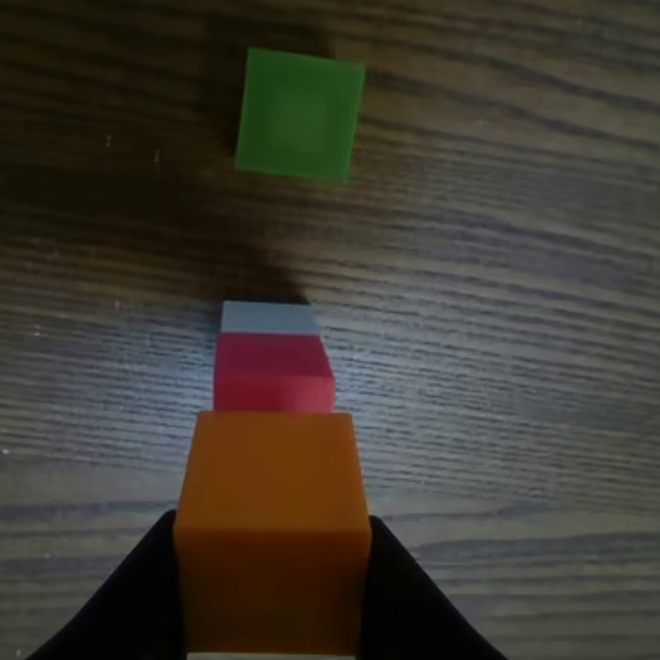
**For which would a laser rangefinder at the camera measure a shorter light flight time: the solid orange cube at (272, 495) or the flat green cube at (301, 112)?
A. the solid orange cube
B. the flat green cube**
A. the solid orange cube

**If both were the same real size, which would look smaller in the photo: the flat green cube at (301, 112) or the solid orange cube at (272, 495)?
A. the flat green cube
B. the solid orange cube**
A. the flat green cube

